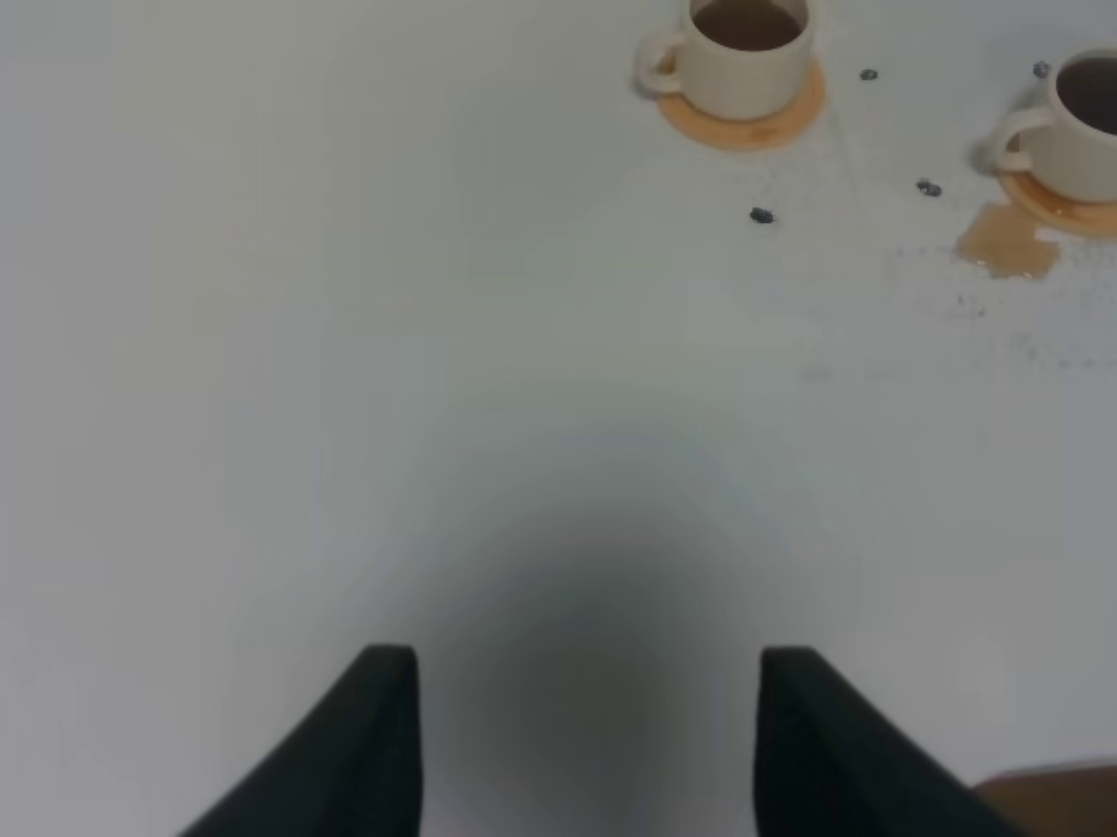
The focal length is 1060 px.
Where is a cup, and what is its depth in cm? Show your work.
Location: (1069, 156)
Endpoints: (1055, 70), (1055, 192)
Span in the image = 192 - 70 = 122 px
Actual span ≈ 4.7 cm
Distance = focal length · actual span / span in the image = 1060 · 4.7 / 122 = 40.8 cm
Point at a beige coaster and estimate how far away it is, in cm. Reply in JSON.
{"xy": [770, 131], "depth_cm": 45.8}
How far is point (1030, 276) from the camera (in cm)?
42.1
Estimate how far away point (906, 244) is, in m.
0.430
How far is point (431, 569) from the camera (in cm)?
35.9
